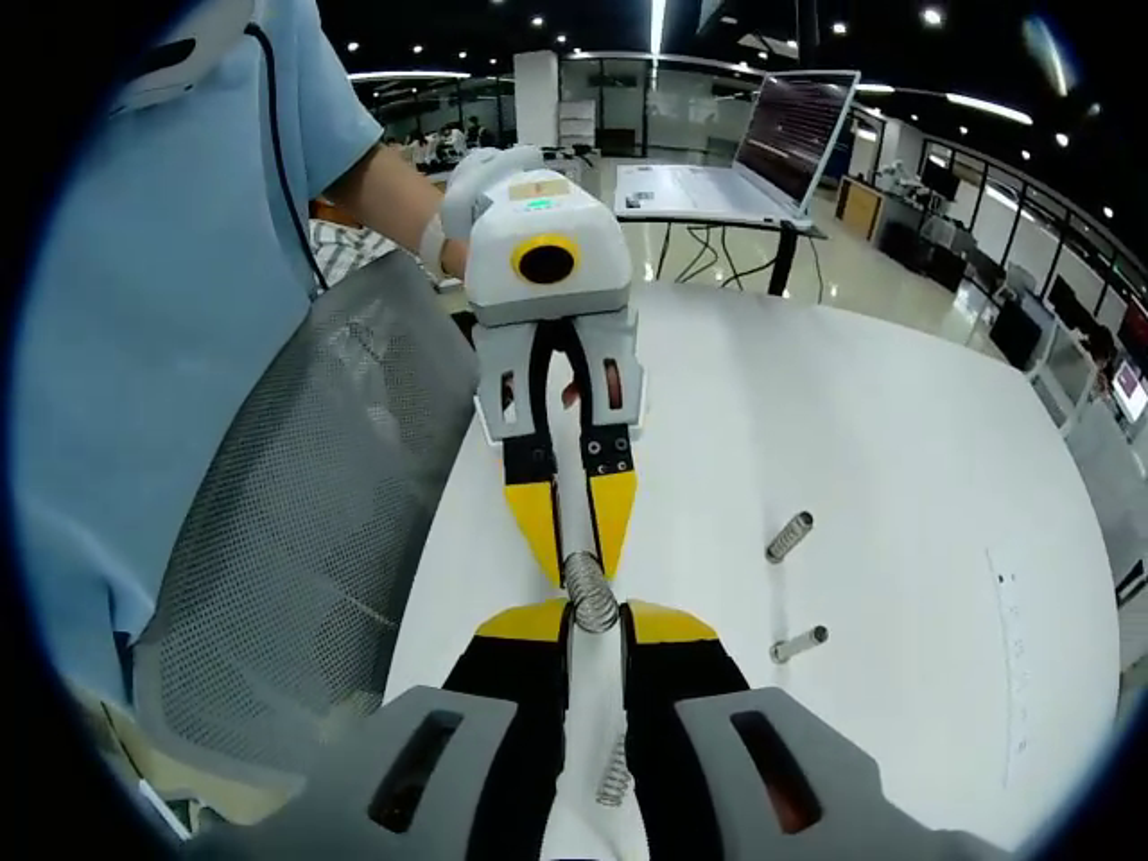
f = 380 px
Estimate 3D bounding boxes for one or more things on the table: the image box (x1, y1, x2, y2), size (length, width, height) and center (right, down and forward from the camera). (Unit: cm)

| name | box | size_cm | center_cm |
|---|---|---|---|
| metal bolt | [770, 626, 829, 664] | [1.6, 1.0, 5.7] | [13.5, 13.5, 17.9] |

